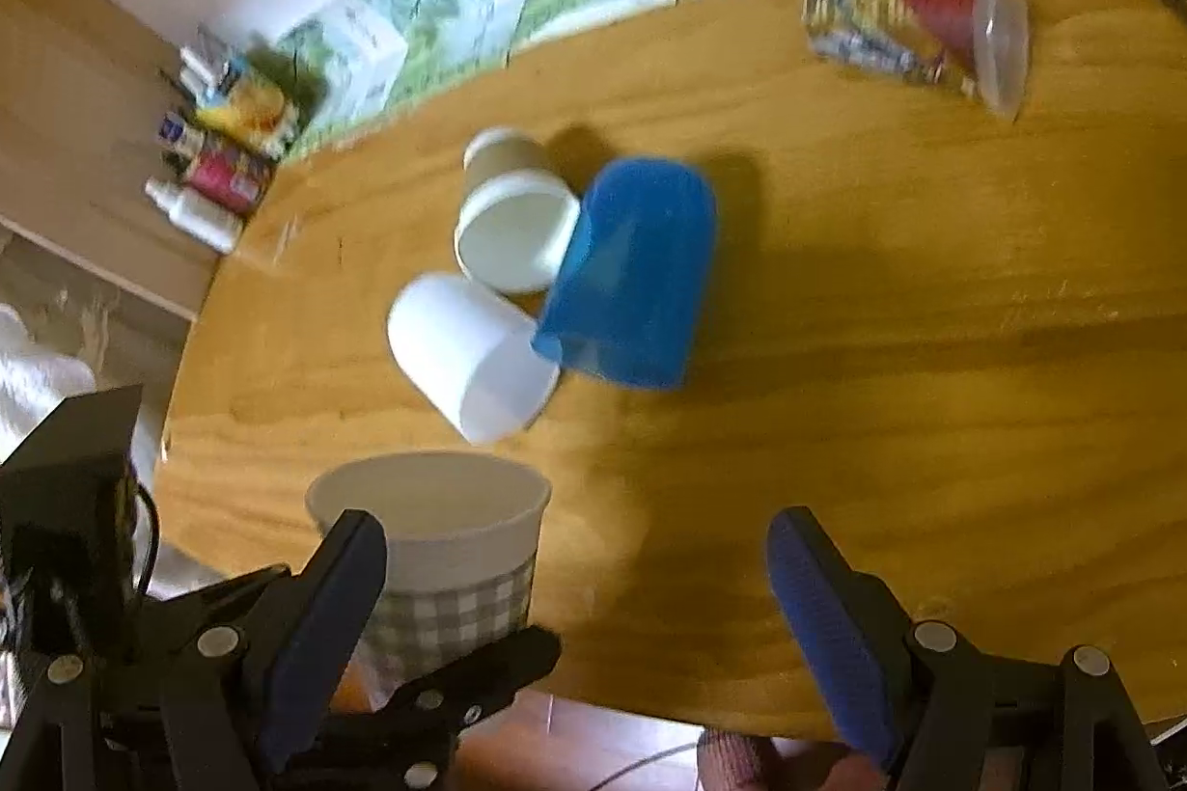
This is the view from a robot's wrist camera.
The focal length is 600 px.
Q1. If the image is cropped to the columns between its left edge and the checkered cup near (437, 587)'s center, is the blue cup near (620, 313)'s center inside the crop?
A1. no

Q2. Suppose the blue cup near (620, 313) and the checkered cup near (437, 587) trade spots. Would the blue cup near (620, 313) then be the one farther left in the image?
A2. yes

